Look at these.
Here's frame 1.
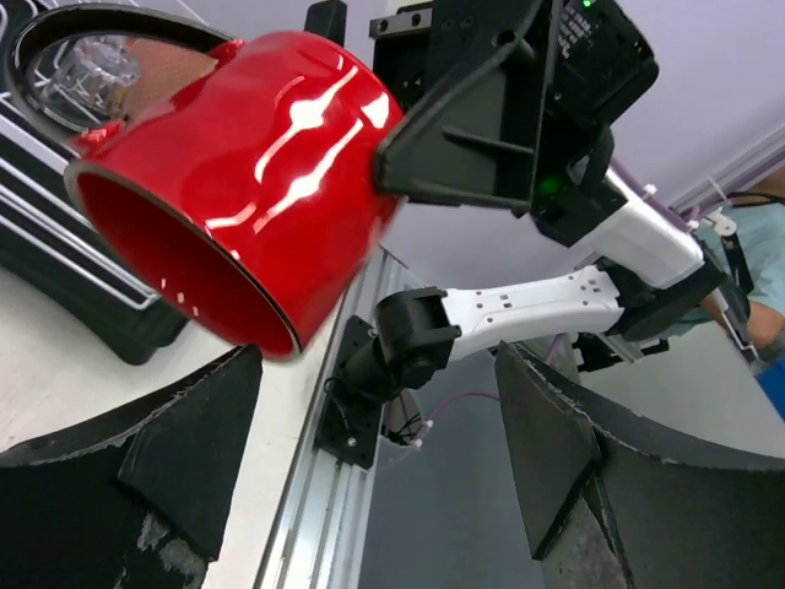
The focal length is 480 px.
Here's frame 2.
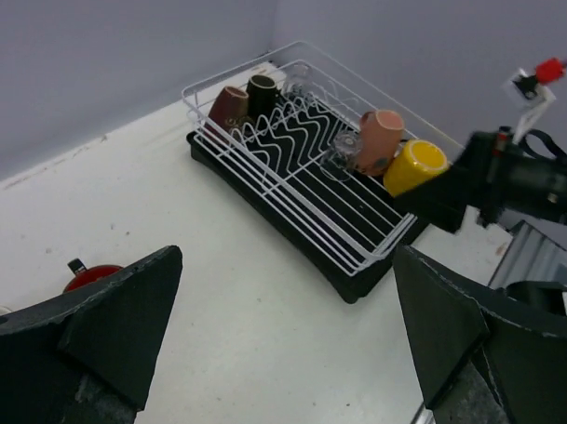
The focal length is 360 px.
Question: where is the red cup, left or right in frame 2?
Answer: left

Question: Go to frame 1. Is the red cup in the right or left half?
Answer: left

